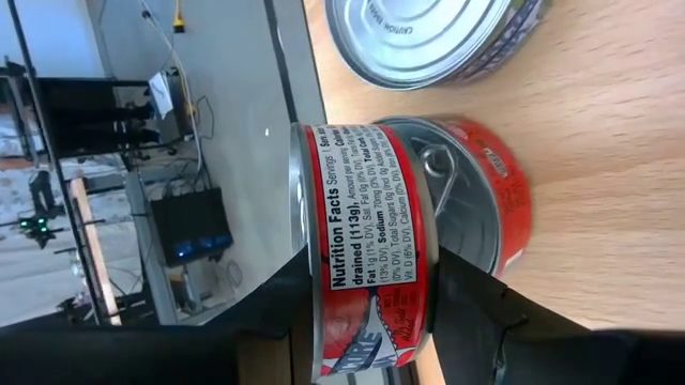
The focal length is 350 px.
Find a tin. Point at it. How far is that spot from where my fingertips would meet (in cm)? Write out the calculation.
Where the fingertips would meet: pixel (377, 256), depth ≈ 11.0 cm
Tin: pixel (412, 44), depth ≈ 12.6 cm
Ahead = object depth - fingertip depth = 12.6 - 11.0 = 1.6 cm
Right of the fingertips ≈ 1.5 cm
Down from the fingertips ≈ -7.4 cm
Straight-line distance = √(ahead² + right² + down²) = √(1.6² + 1.5² + (-7.4)²) = 7.7 cm
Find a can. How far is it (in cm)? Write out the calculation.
Location: (360, 194)
Edge pixels: (309, 250), (435, 233)
Size in the image = √((435 - 309)² + (250 - 233)²) = 127 px
Physical size ≈ 3.3 cm
Depth = focal length × physical size / size in the image = 350 × 3.3 / 127 = 9.1 cm
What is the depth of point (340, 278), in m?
0.082
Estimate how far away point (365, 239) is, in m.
0.084
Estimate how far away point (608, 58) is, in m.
0.113
